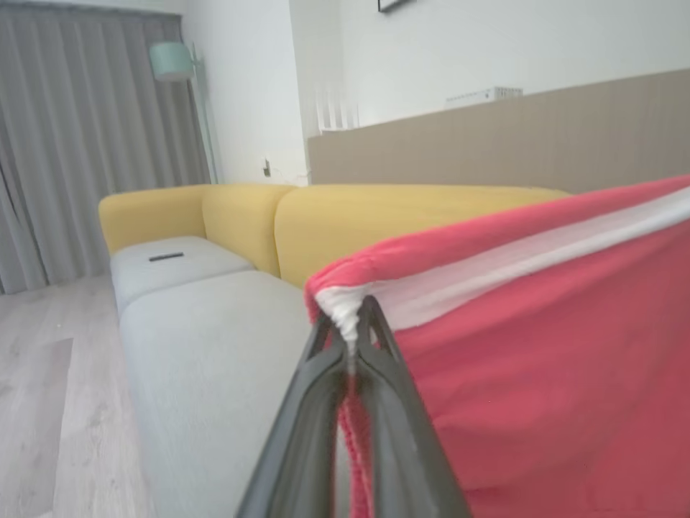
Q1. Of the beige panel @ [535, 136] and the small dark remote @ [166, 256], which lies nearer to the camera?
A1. the beige panel

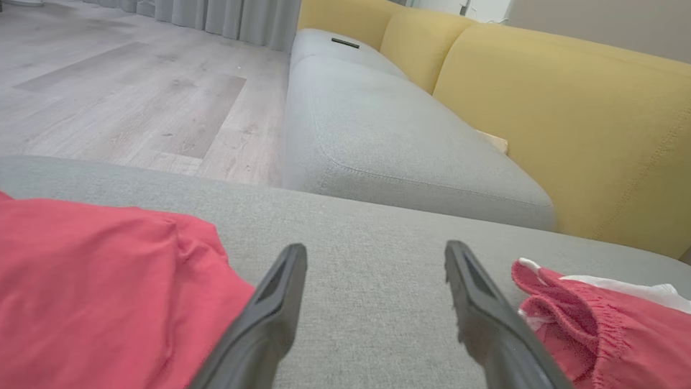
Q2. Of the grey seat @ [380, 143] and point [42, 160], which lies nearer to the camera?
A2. point [42, 160]

